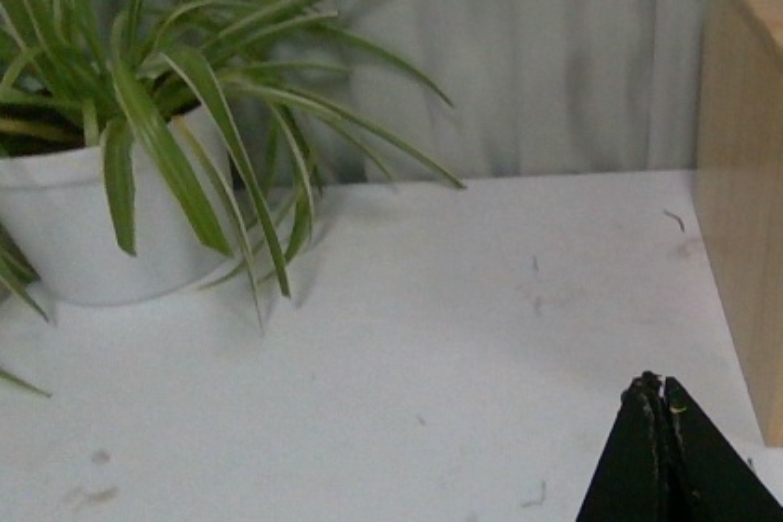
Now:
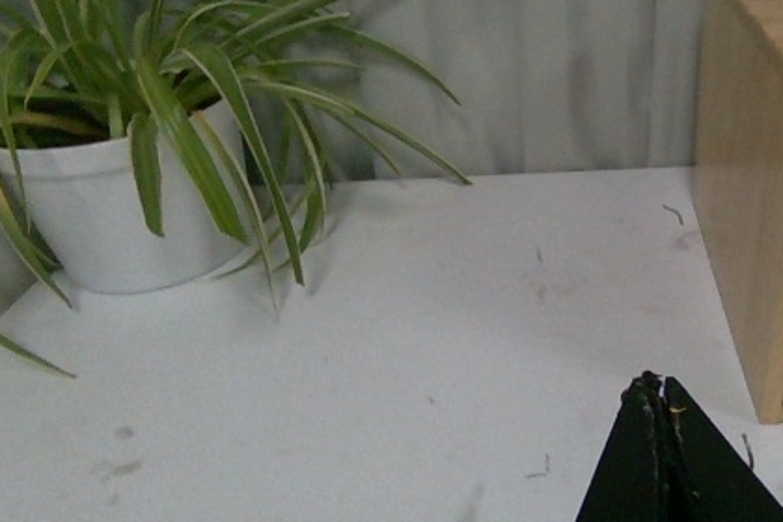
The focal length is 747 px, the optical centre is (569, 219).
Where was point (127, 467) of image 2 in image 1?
[102, 494]
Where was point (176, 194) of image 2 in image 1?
[153, 205]
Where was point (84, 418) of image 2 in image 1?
[58, 441]
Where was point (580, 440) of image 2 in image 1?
[578, 465]
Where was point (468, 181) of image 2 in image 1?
[462, 185]
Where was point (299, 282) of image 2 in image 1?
[284, 294]
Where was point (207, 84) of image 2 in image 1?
[186, 89]
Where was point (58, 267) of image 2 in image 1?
[34, 278]
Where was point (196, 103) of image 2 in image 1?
[176, 108]
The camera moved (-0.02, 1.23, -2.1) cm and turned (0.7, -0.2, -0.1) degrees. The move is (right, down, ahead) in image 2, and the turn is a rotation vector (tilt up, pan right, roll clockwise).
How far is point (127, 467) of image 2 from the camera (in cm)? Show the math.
In image 1: (102, 494)
Lens distortion: small
Corrected for the turn = (102, 494) rotated by (-0.7, 0.2, 0.1) degrees = (103, 503)
Disparity in y = 503 - 467 = 36 px
Pixels from centre = 503 - 219 = 284 px
Depth = (focal length * move down - pixels from centre * move ahead) / disparity = (747 * 1.23 - 284 * (-2.1)) / 36 = (918.81 - (-596.4)) / 36 = 1515.21 / 36 = 42.1 cm
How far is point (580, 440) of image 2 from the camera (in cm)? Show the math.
In image 1: (578, 465)
Lens distortion: small
Corrected for the turn = (578, 465) rotated by (-0.7, 0.2, 0.1) degrees = (580, 475)
Disparity in y = 475 - 440 = 35 px
Pixels from centre = 475 - 219 = 256 px
Depth = (focal length * move down - pixels from centre * move ahead) / disparity = (747 * 1.23 - 256 * (-2.1)) / 35 = (918.81 - (-537.6)) / 35 = 1456.41 / 35 = 41.6 cm
